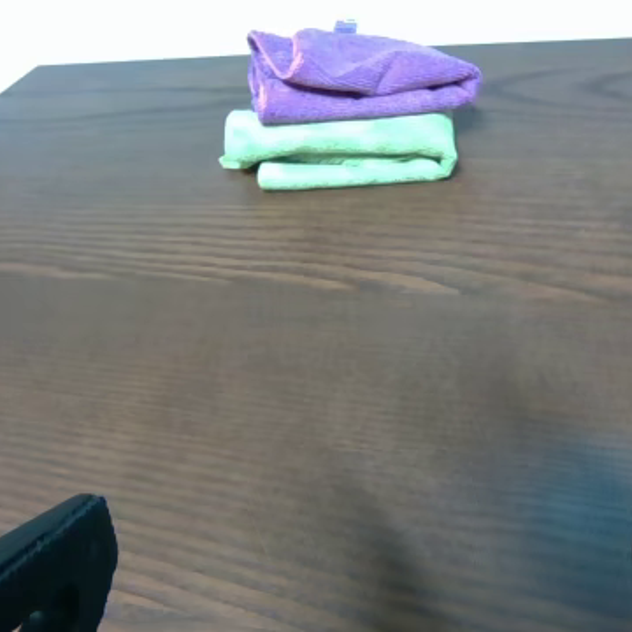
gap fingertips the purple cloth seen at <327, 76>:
0.33 m.
